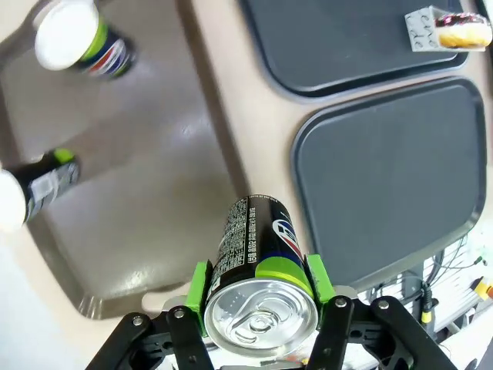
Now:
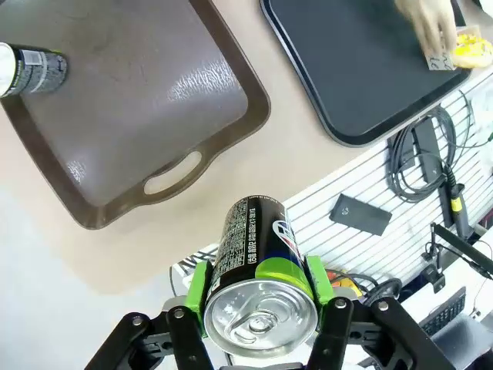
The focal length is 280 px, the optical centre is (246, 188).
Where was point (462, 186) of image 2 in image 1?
[436, 301]
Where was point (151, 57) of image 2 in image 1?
[167, 190]
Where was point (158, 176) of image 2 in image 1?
[156, 293]
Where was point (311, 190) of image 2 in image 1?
hidden
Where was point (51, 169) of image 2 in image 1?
[55, 260]
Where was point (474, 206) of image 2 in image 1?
[444, 315]
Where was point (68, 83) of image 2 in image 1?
[78, 189]
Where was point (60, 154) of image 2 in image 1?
[65, 248]
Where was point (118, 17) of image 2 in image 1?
[138, 136]
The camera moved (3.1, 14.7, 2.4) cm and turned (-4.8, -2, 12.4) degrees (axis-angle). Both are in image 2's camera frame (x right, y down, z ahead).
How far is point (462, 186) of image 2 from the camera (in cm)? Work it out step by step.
In image 1: (436, 301)
Lens distortion: too large to triangulate
Depth ≈ 57.9 cm
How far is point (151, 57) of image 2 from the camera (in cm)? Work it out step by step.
In image 1: (167, 190)
Lens distortion: too large to triangulate
Depth ≈ 28.7 cm
